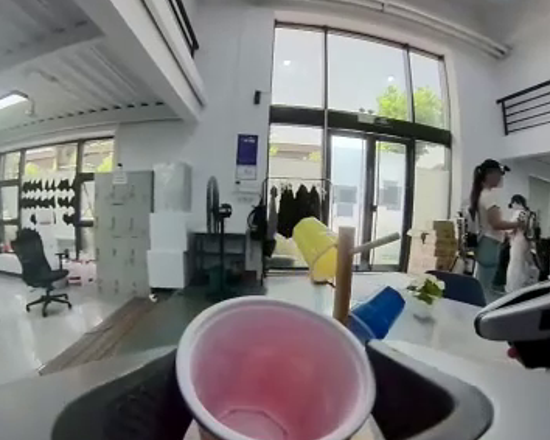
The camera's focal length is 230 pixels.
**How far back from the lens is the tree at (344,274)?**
About 0.9 feet.

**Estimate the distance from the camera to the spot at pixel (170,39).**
About 5.9 feet.

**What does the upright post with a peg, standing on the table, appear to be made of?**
The upright post appears to be made of wood.

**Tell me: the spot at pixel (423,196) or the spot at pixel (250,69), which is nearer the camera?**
The spot at pixel (250,69).

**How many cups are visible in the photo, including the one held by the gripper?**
Three cups are visible in the photo.

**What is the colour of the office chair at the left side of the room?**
Black

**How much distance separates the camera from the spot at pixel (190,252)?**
About 10.1 feet.

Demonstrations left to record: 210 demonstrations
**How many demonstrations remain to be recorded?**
There are 210 demonstrations left to record.

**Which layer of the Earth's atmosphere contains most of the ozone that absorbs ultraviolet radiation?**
The stratosphere contains most of the ozone that absorbs ultraviolet radiation.

